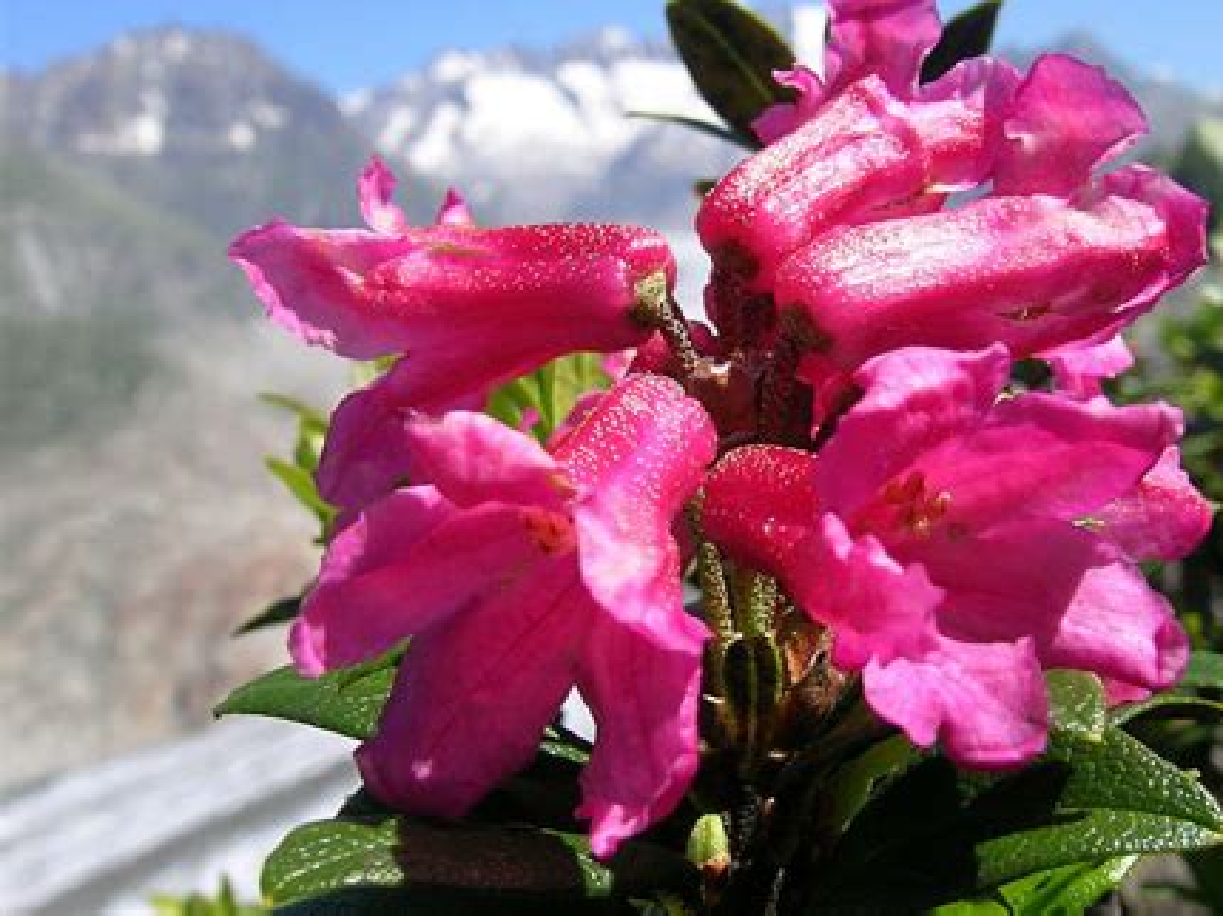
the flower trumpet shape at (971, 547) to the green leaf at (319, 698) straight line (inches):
1.1
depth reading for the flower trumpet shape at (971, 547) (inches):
3.3
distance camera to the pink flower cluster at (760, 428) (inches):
3.4
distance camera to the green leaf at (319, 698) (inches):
3.7
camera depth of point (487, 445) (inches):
3.0
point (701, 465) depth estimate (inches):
3.3
